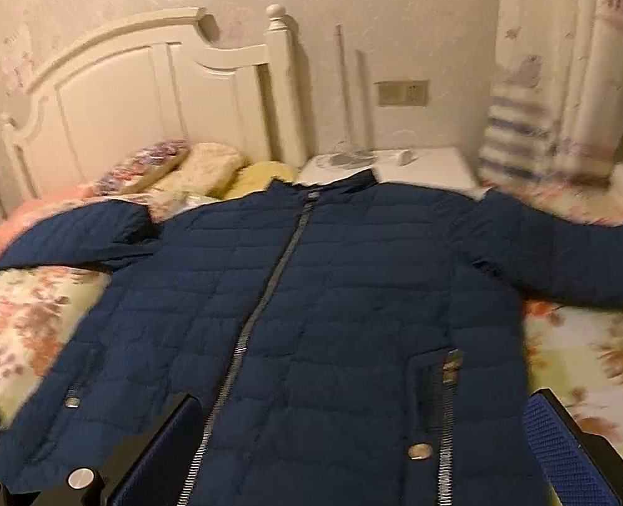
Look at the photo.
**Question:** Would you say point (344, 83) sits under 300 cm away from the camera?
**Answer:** yep

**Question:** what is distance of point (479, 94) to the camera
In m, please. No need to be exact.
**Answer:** about 1.14 m

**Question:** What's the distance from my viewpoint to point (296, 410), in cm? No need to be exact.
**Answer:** about 29 cm

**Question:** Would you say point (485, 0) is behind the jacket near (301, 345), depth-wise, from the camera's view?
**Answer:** yep

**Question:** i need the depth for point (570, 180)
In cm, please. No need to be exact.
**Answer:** about 56 cm

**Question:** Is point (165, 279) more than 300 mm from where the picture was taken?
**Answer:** yep

